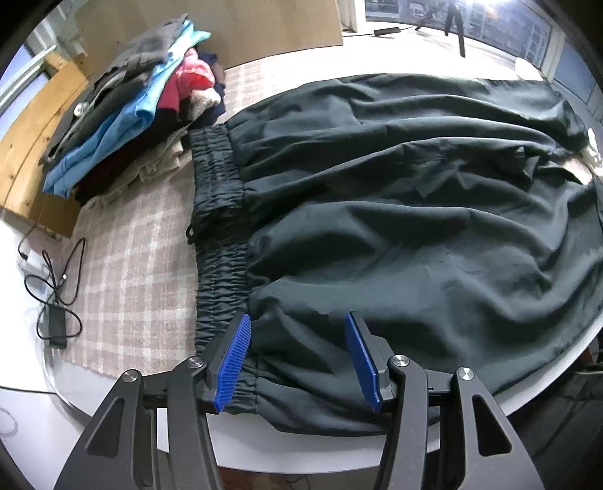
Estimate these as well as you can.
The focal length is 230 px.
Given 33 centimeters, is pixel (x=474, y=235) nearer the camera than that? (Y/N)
Y
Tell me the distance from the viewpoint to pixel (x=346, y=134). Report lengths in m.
Its depth is about 0.180 meters.
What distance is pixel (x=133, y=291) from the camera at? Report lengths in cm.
Maybe 20.4 centimeters.
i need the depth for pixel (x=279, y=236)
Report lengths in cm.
It's roughly 16.4 centimeters from the lens.
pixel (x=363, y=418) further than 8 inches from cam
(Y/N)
N
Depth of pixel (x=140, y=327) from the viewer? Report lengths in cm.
The camera is 18.8 centimeters from pixel (x=140, y=327).
